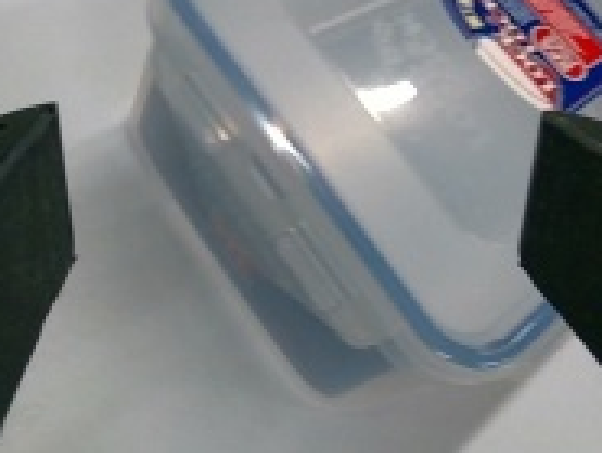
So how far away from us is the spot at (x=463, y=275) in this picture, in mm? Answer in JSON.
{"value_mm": 156}
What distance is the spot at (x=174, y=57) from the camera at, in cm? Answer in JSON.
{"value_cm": 16.1}
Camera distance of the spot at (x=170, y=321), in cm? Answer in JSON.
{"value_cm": 19.5}
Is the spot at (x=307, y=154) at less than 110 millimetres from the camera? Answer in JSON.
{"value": false}
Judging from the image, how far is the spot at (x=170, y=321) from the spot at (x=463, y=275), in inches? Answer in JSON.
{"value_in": 3.2}
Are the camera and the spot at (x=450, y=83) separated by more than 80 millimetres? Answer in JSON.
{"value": true}
